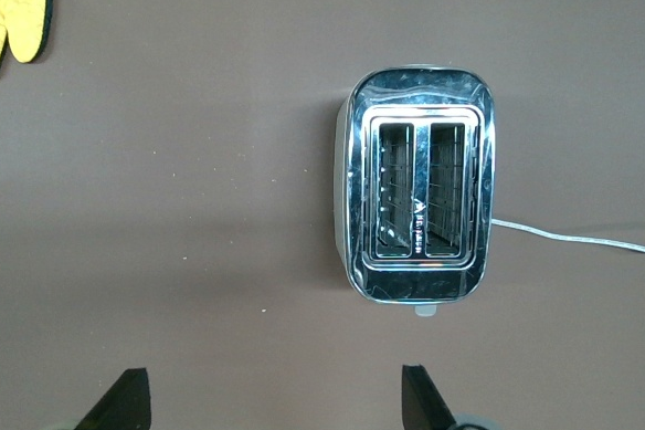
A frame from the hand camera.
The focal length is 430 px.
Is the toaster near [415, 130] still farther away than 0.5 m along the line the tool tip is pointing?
no
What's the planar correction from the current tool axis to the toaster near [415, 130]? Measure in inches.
Shift 5 in to the right and 5 in up.
